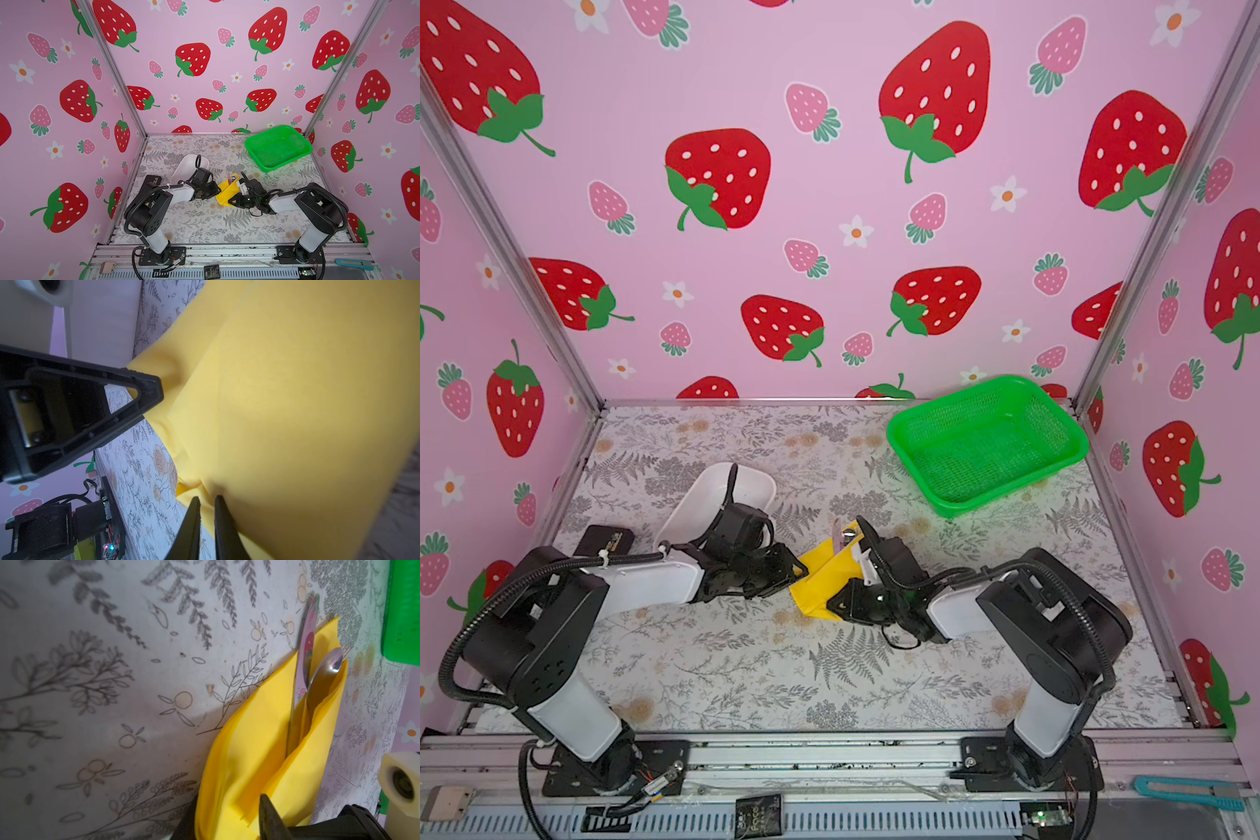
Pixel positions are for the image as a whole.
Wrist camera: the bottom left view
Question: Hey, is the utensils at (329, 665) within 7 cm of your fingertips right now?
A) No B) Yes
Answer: A

